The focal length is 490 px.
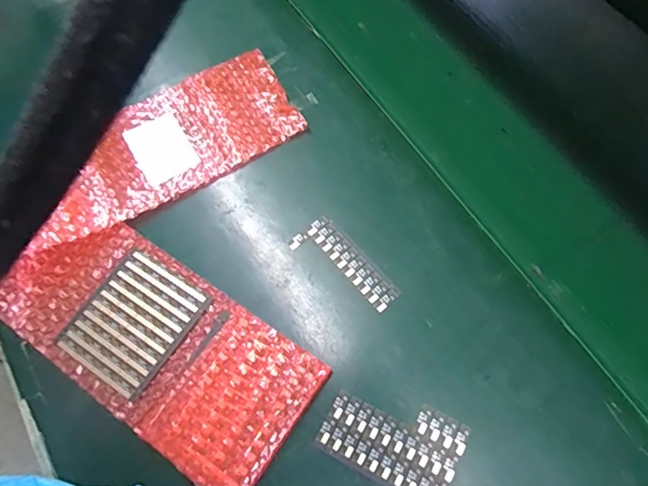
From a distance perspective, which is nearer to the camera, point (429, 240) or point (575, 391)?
point (575, 391)

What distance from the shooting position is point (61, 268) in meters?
0.436

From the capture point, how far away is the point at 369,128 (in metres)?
0.460

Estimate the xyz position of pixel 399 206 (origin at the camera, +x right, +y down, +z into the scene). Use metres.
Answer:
(0.067, -0.032, 0.430)

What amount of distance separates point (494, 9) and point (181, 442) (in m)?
0.530

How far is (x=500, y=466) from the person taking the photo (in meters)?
0.340

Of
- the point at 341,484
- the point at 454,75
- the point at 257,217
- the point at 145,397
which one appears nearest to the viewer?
the point at 341,484

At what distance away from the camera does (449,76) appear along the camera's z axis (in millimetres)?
495

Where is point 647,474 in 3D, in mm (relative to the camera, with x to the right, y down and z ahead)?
(230, 165, 328)

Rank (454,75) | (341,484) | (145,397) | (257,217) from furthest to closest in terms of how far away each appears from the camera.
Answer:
(454,75) > (257,217) > (145,397) > (341,484)

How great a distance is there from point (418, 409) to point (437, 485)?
0.053 m

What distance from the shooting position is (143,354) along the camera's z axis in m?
0.401

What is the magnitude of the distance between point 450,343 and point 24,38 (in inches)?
22.83

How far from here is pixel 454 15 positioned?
0.542 m

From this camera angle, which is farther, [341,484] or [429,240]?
[429,240]

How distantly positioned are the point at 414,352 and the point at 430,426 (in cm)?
5.5

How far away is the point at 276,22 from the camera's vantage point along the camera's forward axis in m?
0.524

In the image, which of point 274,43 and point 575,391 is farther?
point 274,43

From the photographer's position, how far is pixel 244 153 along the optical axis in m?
0.463

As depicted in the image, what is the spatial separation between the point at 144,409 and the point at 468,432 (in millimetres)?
245

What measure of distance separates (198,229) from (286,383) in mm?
161

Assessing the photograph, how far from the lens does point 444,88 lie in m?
0.493

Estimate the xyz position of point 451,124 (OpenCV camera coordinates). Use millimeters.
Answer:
(128, -119, 485)
